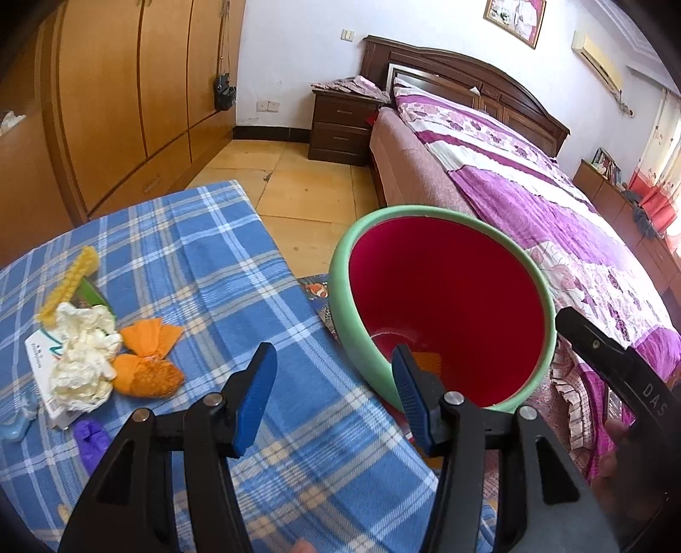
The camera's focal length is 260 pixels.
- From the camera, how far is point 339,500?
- Around 4.7 inches.
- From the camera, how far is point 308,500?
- Around 4.6 inches.
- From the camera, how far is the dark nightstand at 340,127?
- Around 59.5 inches.
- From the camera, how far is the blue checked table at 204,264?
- Around 8.8 inches.
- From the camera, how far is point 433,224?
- Around 11.9 inches.
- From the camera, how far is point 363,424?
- Around 6.1 inches.
